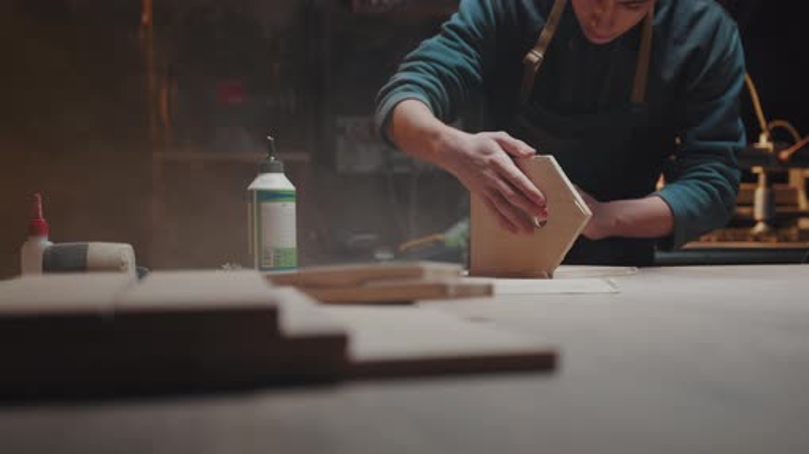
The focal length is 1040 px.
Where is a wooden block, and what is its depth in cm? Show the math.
Pixel: (434, 343)
Opposite edges: (326, 311), (557, 357)
Apparent size = √((557 - 326)² + (357 - 311)²) = 236 px
True size ≈ 20.3 cm
Depth = focal length × true size / apparent size = 1040 × 20.3 / 236 = 89.5 cm
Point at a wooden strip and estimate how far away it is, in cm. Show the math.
Pixel: (401, 291)
Opposite edges: (307, 294), (491, 288)
Apparent size = √((491 - 307)² + (294 - 288)²) = 184 px
True size ≈ 20.2 cm
Depth = focal length × true size / apparent size = 1040 × 20.2 / 184 = 114.2 cm
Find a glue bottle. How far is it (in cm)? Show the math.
Pixel: (272, 216)
Opposite edges: (269, 137), (274, 270)
Apparent size = √((274 - 269)² + (270 - 137)²) = 133 px
True size ≈ 19.6 cm
Depth = focal length × true size / apparent size = 1040 × 19.6 / 133 = 153.3 cm
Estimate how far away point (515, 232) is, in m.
1.583
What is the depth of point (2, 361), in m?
0.818
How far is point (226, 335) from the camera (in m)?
0.838
